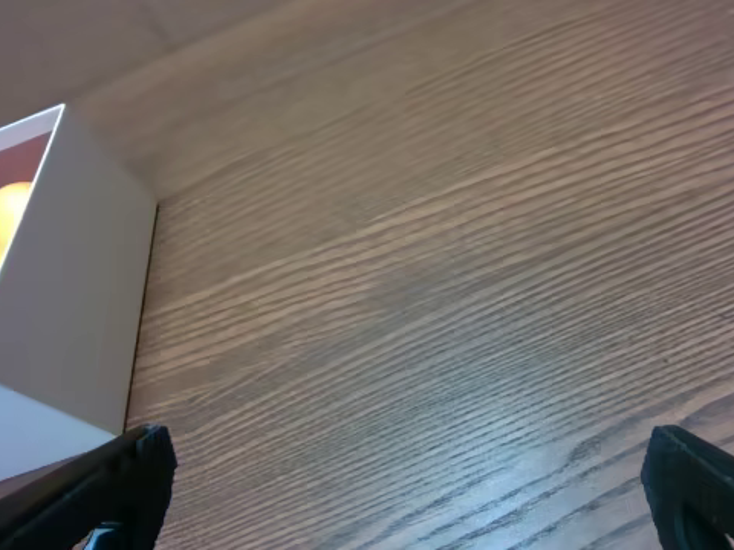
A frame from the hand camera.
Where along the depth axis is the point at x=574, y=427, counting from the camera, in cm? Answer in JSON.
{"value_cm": 19.9}
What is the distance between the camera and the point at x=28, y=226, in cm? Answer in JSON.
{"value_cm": 25.7}
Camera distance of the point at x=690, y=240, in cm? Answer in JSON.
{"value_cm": 23.0}
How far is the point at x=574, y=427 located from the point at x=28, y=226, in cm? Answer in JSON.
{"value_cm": 27.4}
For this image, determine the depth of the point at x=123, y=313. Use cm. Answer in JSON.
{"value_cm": 30.5}
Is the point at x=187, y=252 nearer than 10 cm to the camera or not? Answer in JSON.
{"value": false}
